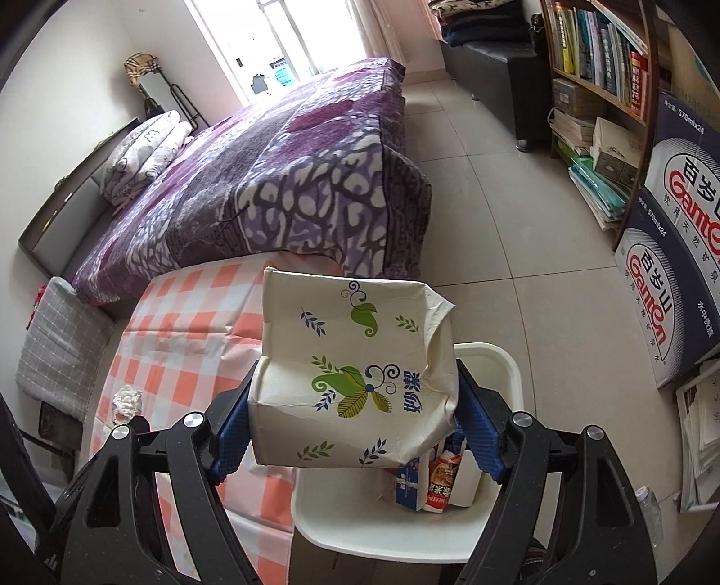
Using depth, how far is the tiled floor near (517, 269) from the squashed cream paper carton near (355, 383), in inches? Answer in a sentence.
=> The distance from the tiled floor near (517, 269) to the squashed cream paper carton near (355, 383) is 24.4 inches.
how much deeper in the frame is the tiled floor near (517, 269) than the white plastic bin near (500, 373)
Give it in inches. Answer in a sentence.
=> Seen from the camera, the tiled floor near (517, 269) lies further off than the white plastic bin near (500, 373) by about 13.0 inches.
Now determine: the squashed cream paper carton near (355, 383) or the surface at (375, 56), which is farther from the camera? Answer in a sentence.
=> Looking at the squashed cream paper carton near (355, 383) and the surface at (375, 56), the one further back is the surface at (375, 56).
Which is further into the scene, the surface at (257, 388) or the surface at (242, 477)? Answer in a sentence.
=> Between the surface at (257, 388) and the surface at (242, 477), the more distant from the lens is the surface at (242, 477).
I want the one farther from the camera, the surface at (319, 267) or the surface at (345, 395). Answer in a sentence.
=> Comparing the surface at (345, 395) and the surface at (319, 267), the more distant object is the surface at (319, 267).
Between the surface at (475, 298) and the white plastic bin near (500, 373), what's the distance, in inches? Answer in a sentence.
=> In the real scene, the surface at (475, 298) and the white plastic bin near (500, 373) are separated by 14.0 inches, point to point.
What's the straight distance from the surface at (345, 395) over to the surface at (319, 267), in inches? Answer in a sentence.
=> The segment joining the surface at (345, 395) and the surface at (319, 267) has a length of 17.4 inches.
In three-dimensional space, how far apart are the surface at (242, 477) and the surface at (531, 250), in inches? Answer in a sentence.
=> From the surface at (242, 477) to the surface at (531, 250) it is 29.0 inches.
